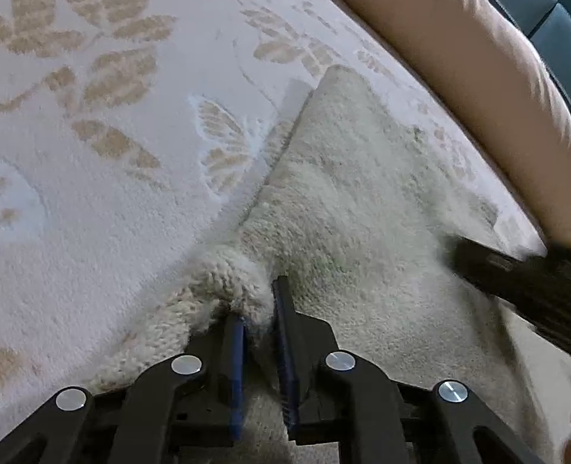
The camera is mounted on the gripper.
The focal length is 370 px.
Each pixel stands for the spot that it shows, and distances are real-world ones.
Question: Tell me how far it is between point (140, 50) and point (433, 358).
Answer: roughly 7.7in

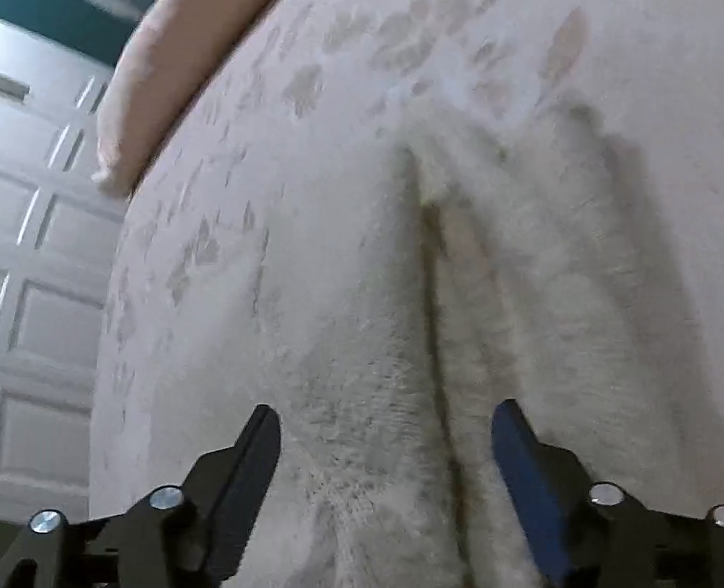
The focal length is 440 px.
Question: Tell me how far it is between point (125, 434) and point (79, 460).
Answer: roughly 35.4in

